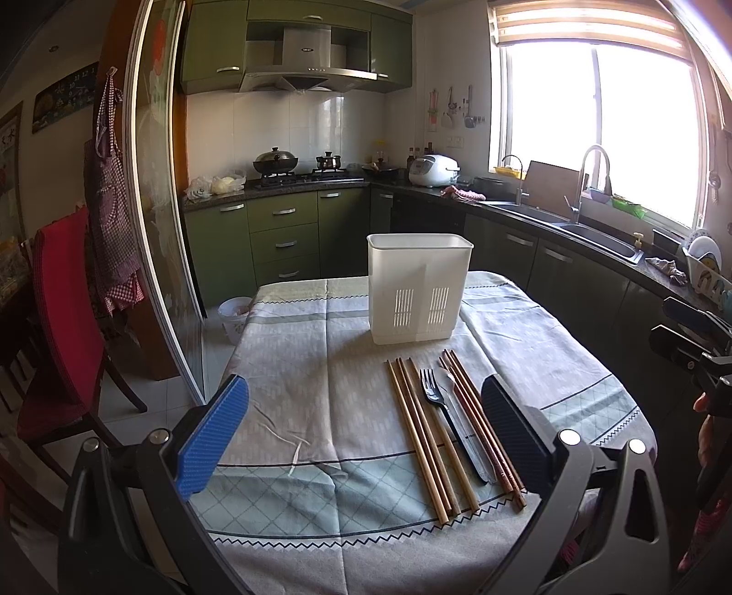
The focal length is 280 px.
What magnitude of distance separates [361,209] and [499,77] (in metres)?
1.40

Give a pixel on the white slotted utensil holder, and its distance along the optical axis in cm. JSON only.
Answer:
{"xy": [418, 288], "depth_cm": 38.2}

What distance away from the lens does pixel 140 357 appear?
4.322 feet

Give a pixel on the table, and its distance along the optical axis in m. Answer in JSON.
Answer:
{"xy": [283, 412], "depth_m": 0.311}

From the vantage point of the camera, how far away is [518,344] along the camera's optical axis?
0.42 metres

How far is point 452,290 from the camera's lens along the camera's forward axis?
0.39m

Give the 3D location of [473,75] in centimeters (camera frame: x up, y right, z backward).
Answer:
(153.4, 75.0, -136.0)

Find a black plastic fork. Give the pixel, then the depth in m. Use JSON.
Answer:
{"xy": [457, 435], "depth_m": 0.278}

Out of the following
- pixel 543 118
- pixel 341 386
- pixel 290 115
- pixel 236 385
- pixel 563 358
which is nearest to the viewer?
pixel 236 385

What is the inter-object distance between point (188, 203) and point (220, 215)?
22.9 centimetres

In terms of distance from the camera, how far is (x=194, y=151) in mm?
1603

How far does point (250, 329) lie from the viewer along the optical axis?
450 mm

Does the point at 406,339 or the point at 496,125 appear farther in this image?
the point at 496,125

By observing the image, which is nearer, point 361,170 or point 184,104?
point 184,104

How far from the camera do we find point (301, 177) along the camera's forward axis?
1875mm

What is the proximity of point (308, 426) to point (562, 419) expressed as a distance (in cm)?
32.3

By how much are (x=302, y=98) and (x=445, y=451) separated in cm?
241.7

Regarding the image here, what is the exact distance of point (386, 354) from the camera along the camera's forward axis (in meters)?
0.41

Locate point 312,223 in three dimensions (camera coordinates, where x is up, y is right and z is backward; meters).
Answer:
(0.505, -0.337, -1.797)

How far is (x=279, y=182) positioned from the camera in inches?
68.62
